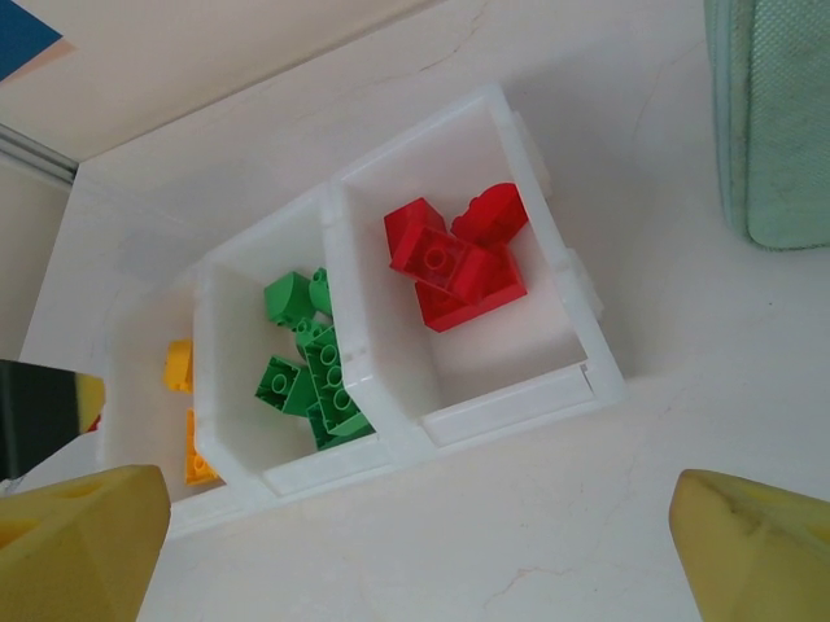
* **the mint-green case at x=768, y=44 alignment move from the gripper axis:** 9 cm to the right, then 8 cm up
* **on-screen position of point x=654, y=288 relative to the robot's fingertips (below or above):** above
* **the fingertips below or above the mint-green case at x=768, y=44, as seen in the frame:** below
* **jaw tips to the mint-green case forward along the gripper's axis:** 8 cm
